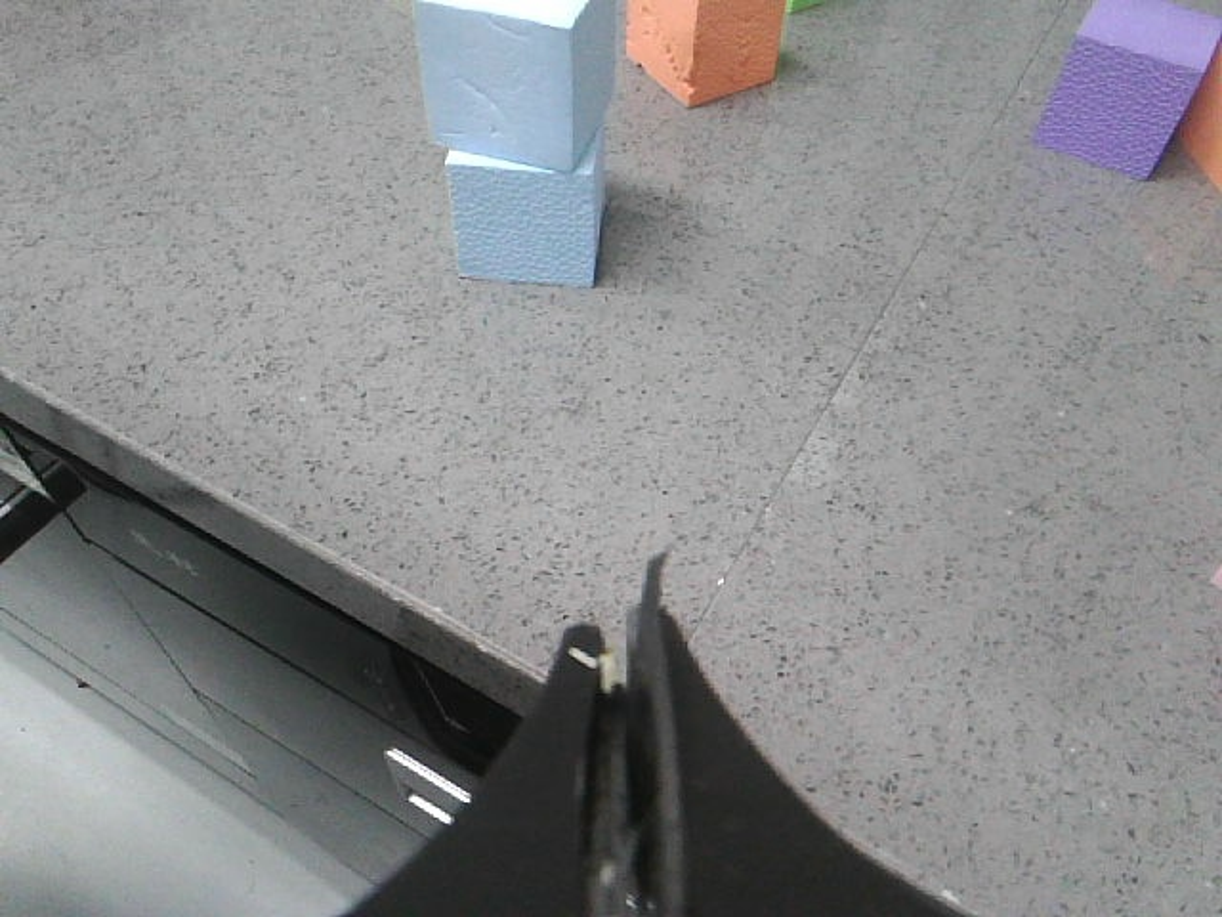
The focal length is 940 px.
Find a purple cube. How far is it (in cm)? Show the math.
Position in the image: (1138, 58)
Opposite edges: (1068, 55), (1185, 105)
Size in pixels = √((1185 − 1068)² + (105 − 55)²) = 127 px
Real size ≈ 5.9 cm
Depth = focal length × real size / size in pixels = 940 × 5.9 / 127 = 43.7 cm
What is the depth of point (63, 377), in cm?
37.3
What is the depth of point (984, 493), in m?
0.349
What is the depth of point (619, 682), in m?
0.099
